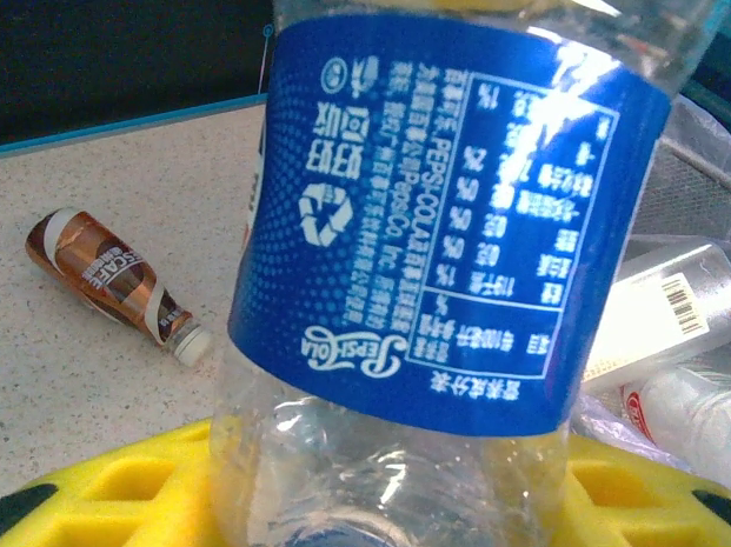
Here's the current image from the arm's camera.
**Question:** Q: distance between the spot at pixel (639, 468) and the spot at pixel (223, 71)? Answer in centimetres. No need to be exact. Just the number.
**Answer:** 67

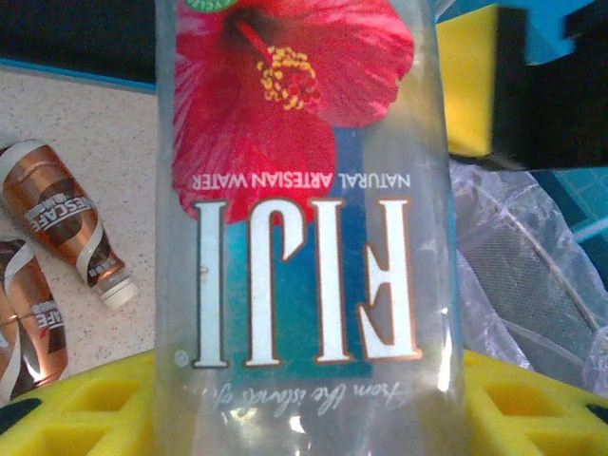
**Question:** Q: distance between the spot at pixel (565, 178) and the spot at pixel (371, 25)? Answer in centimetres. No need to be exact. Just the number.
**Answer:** 70

